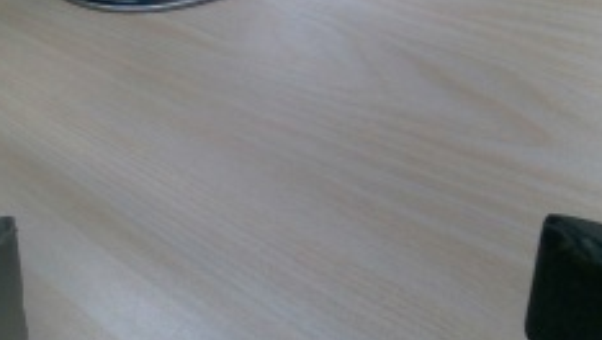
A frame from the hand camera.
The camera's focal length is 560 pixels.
Input: Tell me how far into the scene the spot at (459, 186) sits, measured from the camera.
[A] 0.091 metres
[B] 0.181 metres
[C] 0.723 metres
[D] 0.362 metres
Output: B
Input: Okay, how far behind the spot at (358, 300) does the spot at (150, 145) sit?
[A] 0.071 metres
[B] 0.024 metres
[C] 0.122 metres
[D] 0.042 metres
Output: D
Input: How far does the spot at (266, 42) lie from the point of view of this shot?
[A] 0.233 metres
[B] 0.400 metres
Output: A
Input: What depth does the camera see the spot at (243, 276) at?
[A] 0.080 metres
[B] 0.040 metres
[C] 0.162 metres
Output: C
Input: How far is the spot at (243, 276) to the spot at (358, 300)?
[A] 0.072 metres
[B] 0.016 metres
[C] 0.033 metres
Output: C
